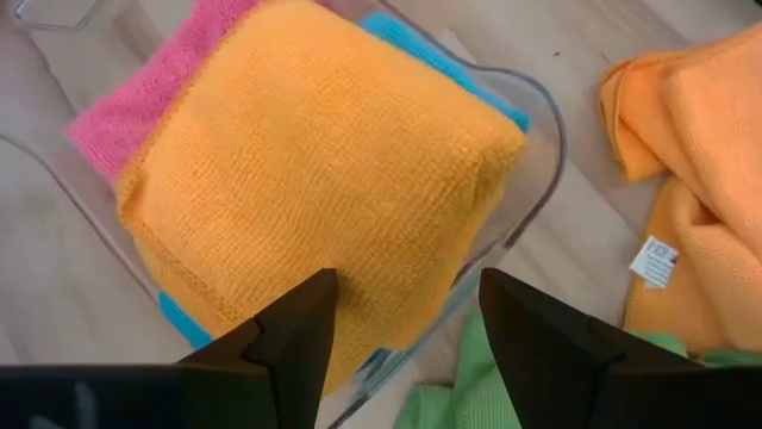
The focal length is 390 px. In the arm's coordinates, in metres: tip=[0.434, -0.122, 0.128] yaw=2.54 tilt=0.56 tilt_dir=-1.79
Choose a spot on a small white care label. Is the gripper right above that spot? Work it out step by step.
Small white care label: pixel (651, 266)
Going straight down, the gripper lands at: (415, 282)
Gap right in the image: about 0.111 m
Gap up in the image: about 0.008 m
Image right, in the arm's axes = (cos(yaw), sin(yaw)) = (cos(2.54), sin(2.54)) = (-0.824, 0.566)
Image up, in the arm's axes = (-sin(yaw), cos(yaw)) = (-0.566, -0.824)
Move = gap right * image right + gap up * image up = 0.111 * (-0.824, 0.566) + 0.008 * (-0.566, -0.824) = (-0.096, 0.056) m
New position = tip + move = (0.434, -0.122) + (-0.096, 0.056) = (0.338, -0.066) m
Distance to move = sqrt((-0.096)^2 + 0.056^2) = 0.111 m
Lined up (within 0.02 m)? 0.111 >= 0.02, so no
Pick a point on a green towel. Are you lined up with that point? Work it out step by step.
Green towel: pixel (469, 405)
Going straight down, the gripper lands at: (415, 282)
Gap right in the image: about 0.012 m
Gap up in the image: about -0.069 m
Image right, in the arm's axes = (cos(yaw), sin(yaw)) = (cos(2.54), sin(2.54)) = (-0.824, 0.566)
Image up, in the arm's axes = (-sin(yaw), cos(yaw)) = (-0.566, -0.824)
Move = gap right * image right + gap up * image up = 0.012 * (-0.824, 0.566) + (-0.069) * (-0.566, -0.824) = (0.029, 0.064) m
New position = tip + move = (0.434, -0.122) + (0.029, 0.064) = (0.463, -0.058) m
Distance to move = sqrt(0.029^2 + 0.064^2) = 0.070 m
Lined up (within 0.02 m)? 0.070 >= 0.02, so no
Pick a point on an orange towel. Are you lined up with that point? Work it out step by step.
Orange towel: pixel (681, 99)
Going straight down, the gripper lands at: (415, 282)
Gap right in the image: about 0.123 m
Gap up in the image: about 0.092 m
Image right, in the arm's axes = (cos(yaw), sin(yaw)) = (cos(2.54), sin(2.54)) = (-0.824, 0.566)
Image up, in the arm's axes = (-sin(yaw), cos(yaw)) = (-0.566, -0.824)
Move = gap right * image right + gap up * image up = 0.123 * (-0.824, 0.566) + 0.092 * (-0.566, -0.824) = (-0.153, -0.006) m
New position = tip + move = (0.434, -0.122) + (-0.153, -0.006) = (0.281, -0.128) m
Distance to move = sqrt((-0.153)^2 + (-0.006)^2) = 0.153 m
Lined up (within 0.02 m)? 0.153 >= 0.02, so no
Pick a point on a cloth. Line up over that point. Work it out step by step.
Cloth: pixel (110, 130)
Going straight down, the gripper lands at: (415, 282)
Gap right in the image: about -0.178 m
Gap up in the image: about 0.081 m
Image right, in the arm's axes = (cos(yaw), sin(yaw)) = (cos(2.54), sin(2.54)) = (-0.824, 0.566)
Image up, in the arm's axes = (-sin(yaw), cos(yaw)) = (-0.566, -0.824)
Move = gap right * image right + gap up * image up = -0.178 * (-0.824, 0.566) + 0.081 * (-0.566, -0.824) = (0.101, -0.167) m
New position = tip + move = (0.434, -0.122) + (0.101, -0.167) = (0.535, -0.289) m
Distance to move = sqrt(0.101^2 + (-0.167)^2) = 0.195 m
Lined up before the move (within 0.02 m)? 0.195 >= 0.02, so no
